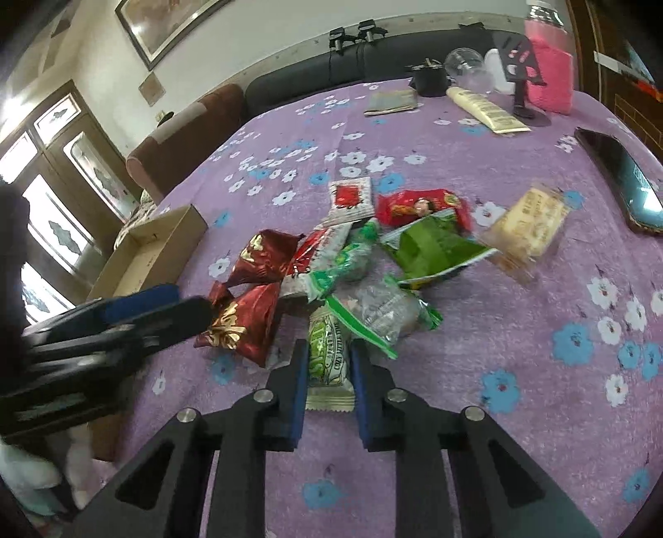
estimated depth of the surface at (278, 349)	149 mm
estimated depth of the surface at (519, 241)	119 mm
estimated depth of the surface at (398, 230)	156 mm
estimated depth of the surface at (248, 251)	168 mm
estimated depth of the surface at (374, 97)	360 mm
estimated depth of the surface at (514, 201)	145 mm
